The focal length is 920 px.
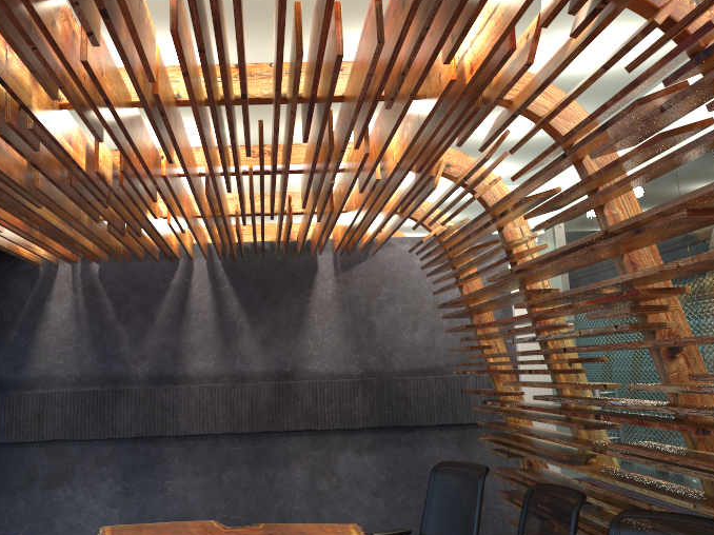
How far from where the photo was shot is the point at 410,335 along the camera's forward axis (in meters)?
9.24

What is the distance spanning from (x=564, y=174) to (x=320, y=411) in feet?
10.5

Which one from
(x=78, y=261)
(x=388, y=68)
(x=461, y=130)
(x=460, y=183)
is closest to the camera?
(x=388, y=68)

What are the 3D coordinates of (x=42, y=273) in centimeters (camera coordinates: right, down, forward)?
(-307, 7, 895)

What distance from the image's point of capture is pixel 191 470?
350 inches

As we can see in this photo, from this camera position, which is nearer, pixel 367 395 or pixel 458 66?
pixel 458 66

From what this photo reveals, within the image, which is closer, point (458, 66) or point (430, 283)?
point (458, 66)

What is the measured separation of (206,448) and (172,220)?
2.91 m

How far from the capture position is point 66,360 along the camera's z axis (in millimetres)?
8888

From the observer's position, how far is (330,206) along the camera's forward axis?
6518mm

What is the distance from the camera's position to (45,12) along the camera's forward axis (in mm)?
2770

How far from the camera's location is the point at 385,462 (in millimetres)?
9086

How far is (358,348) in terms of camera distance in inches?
361

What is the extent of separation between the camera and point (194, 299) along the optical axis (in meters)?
9.07

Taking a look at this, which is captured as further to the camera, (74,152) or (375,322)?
(375,322)

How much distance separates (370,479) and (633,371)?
9.63 ft

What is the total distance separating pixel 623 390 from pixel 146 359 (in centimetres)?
432

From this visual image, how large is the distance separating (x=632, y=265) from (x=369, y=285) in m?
5.01

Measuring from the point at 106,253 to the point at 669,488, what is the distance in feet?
17.1

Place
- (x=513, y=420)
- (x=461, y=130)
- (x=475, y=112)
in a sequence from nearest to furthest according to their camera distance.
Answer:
(x=475, y=112)
(x=461, y=130)
(x=513, y=420)

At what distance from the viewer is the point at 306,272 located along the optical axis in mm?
9206

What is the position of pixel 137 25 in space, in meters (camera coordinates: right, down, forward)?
(-0.71, -0.77, 2.86)

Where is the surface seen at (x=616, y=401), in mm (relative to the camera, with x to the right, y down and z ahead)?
(1241, 628, 4693)
